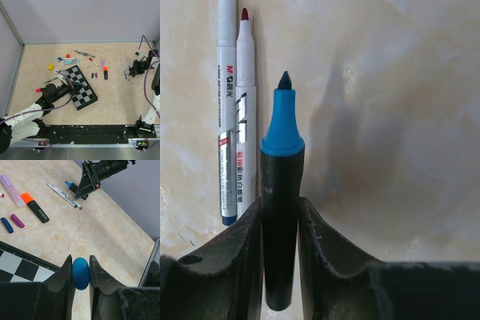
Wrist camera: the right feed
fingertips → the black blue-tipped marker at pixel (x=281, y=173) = 4.7 cm
